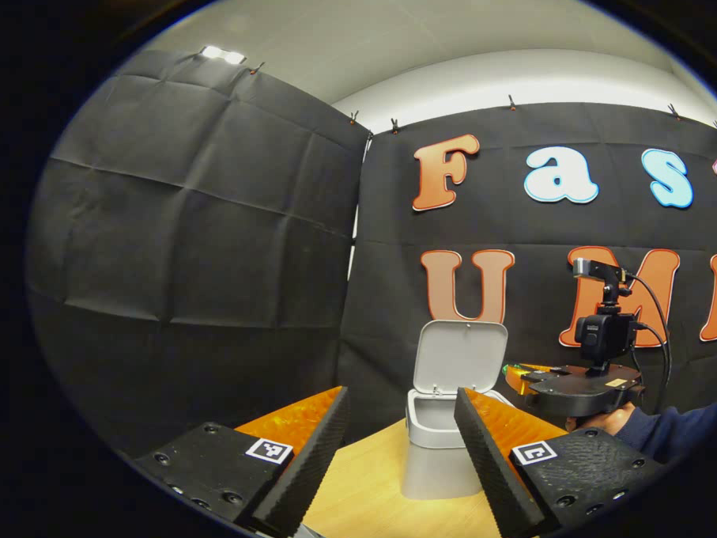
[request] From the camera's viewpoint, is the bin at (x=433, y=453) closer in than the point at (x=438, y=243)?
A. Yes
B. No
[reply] A
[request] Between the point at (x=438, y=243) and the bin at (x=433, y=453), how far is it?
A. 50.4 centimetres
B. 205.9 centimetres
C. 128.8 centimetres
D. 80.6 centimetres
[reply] D
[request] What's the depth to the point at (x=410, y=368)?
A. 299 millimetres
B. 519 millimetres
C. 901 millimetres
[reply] C
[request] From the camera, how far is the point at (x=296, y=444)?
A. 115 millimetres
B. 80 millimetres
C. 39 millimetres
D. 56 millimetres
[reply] B
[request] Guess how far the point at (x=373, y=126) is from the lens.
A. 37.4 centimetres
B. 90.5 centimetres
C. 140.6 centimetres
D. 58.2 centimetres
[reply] C
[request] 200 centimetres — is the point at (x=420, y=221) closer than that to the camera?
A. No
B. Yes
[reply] B
